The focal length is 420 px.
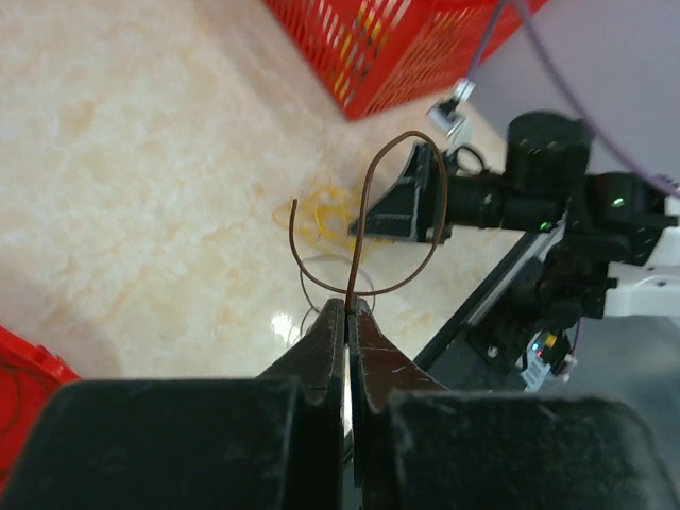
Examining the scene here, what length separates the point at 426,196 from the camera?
0.42m

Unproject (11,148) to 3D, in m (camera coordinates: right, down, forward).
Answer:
(-0.338, -0.109, 0.415)

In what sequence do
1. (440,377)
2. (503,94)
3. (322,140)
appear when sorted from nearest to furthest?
(440,377)
(322,140)
(503,94)

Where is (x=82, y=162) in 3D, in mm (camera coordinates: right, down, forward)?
(-279, -99, 436)

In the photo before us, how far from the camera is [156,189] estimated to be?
0.46 m

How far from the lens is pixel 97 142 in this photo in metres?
0.45

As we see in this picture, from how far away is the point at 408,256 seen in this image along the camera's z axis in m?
0.55

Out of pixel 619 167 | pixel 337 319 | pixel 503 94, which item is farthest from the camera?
pixel 503 94

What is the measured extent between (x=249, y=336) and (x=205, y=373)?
5.6 cm

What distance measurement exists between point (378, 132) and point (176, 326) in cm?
39.0

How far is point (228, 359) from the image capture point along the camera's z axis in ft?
1.37

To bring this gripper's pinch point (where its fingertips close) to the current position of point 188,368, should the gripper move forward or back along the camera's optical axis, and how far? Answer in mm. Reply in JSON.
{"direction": "forward", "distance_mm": 252}

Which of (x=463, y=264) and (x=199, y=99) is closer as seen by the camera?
(x=199, y=99)

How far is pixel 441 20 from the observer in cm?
42.3

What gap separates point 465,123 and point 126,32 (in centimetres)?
43.3

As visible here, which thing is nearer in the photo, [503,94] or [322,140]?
[322,140]

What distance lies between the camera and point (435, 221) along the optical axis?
0.43 m

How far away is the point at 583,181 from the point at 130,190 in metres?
0.45

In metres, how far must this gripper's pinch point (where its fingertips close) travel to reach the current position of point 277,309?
0.32

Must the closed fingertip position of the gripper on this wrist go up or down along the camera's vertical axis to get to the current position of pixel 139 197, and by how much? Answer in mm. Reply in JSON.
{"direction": "up", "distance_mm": 82}

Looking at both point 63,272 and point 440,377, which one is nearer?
point 63,272

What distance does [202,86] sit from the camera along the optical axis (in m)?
0.53

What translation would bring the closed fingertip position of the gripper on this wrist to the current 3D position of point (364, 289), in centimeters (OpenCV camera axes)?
(2.3, 2.2, 35.7)

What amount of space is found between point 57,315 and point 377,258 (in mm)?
345

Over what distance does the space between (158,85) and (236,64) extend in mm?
111

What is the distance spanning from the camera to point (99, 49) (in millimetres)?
493

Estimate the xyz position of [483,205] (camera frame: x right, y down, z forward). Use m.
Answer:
(0.139, -0.050, 0.415)
